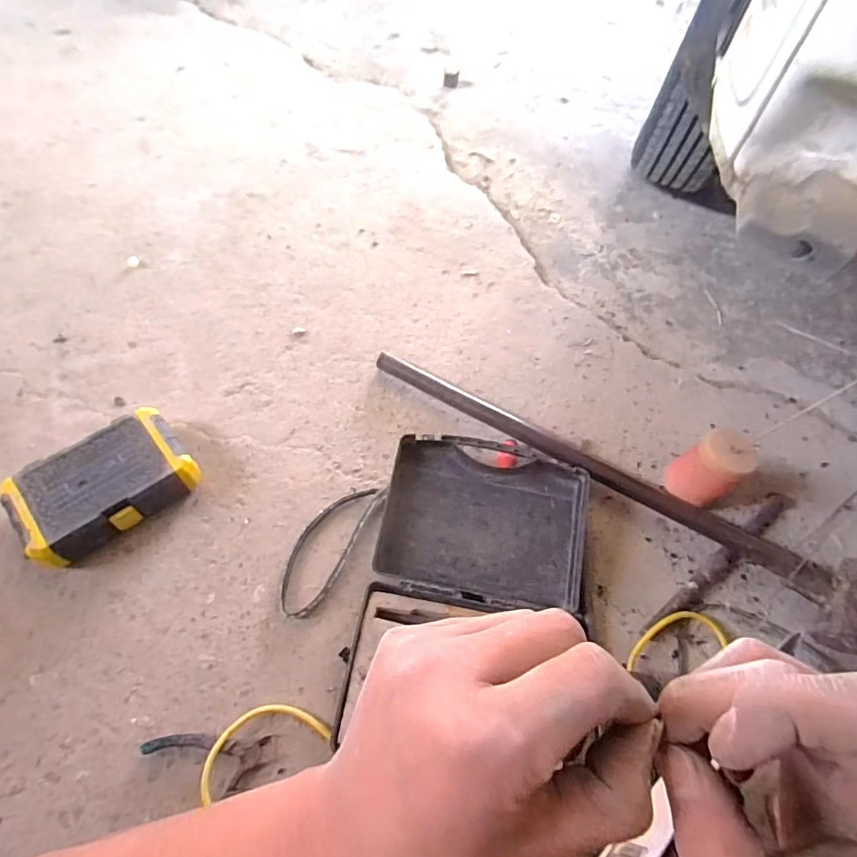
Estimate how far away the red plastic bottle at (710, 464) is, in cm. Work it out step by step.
Edge pixels: (671, 495), (746, 438)
Actual size ≈ 15.1 cm
Apparent size = √((746 - 671)² + (495 - 438)²) = 94 px
Focal length ≈ 490 px
Distance from the camera = focal length · actual size / apparent size = 490 · 15.1 / 94 = 78.7 cm
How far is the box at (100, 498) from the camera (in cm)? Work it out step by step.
Edge pixels: (23, 553), (196, 462)
Actual size ≈ 29.4 cm
Apparent size = √((196 - 23)² + (553 - 462)²) = 195 px
Distance from the camera = focal length · actual size / apparent size = 490 · 29.4 / 195 = 73.9 cm
